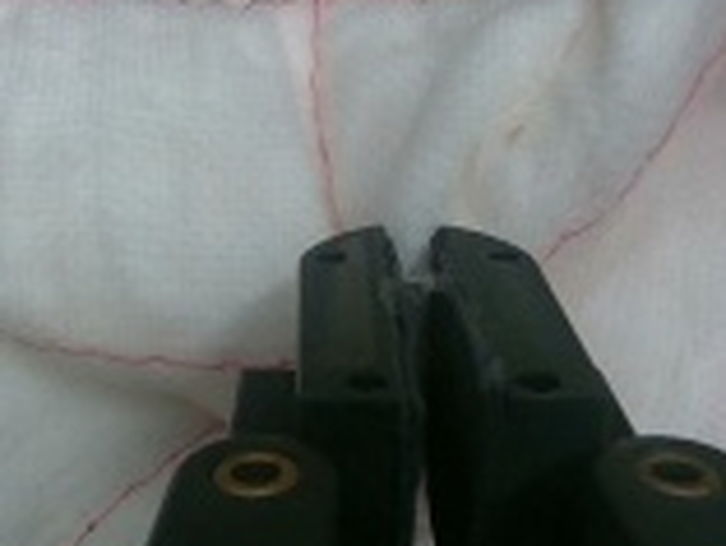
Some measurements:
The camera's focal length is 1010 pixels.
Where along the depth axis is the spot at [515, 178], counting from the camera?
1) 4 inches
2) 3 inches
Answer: 1
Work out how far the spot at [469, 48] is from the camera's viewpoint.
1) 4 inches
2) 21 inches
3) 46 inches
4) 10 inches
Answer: 1
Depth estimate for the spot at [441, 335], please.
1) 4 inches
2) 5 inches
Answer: 1
